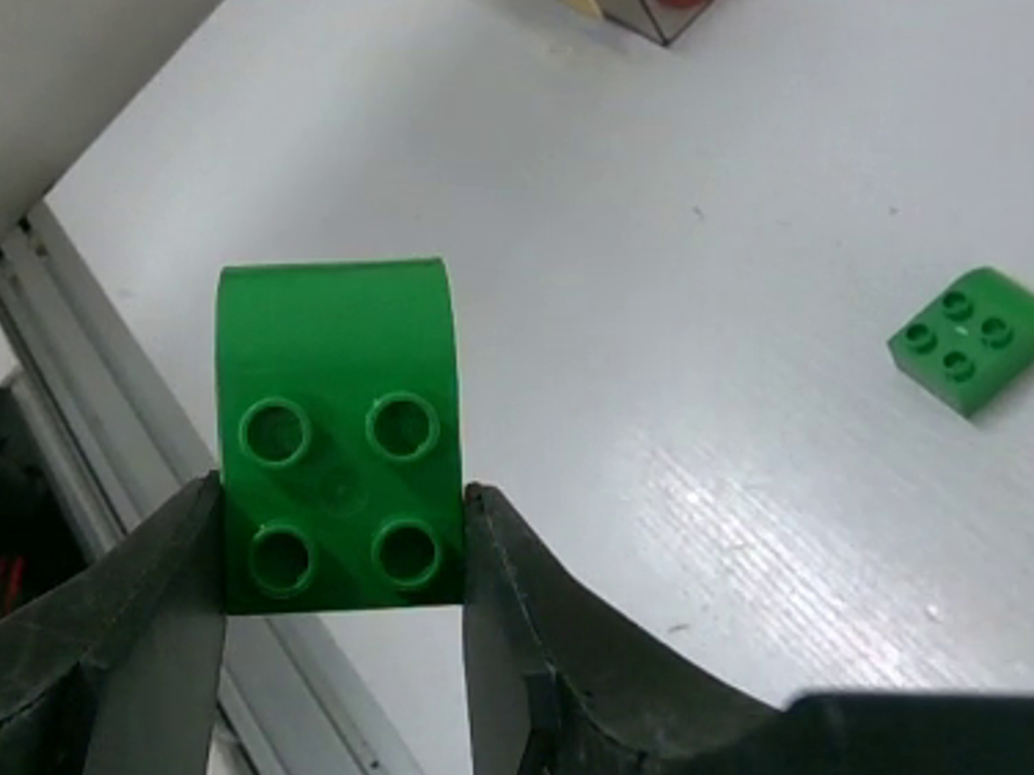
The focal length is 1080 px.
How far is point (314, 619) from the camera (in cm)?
47.5
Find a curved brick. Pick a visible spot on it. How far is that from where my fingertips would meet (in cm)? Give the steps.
Where the fingertips would meet: pixel (344, 510), depth: about 14.9 cm
Curved brick: pixel (336, 408), depth: about 14.2 cm
Forward = object depth - fingertip depth = 14.2 - 14.9 = -0.7 cm
Right of the fingertips: about -0.1 cm
Down from the fingertips: about -1.4 cm
Distance = sqrt(forward^2 + right^2 + down^2) = sqrt((-0.7)^2 + (-0.1)^2 + (-1.4)^2) = 1.6 cm
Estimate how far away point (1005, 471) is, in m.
0.348
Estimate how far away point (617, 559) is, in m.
0.408
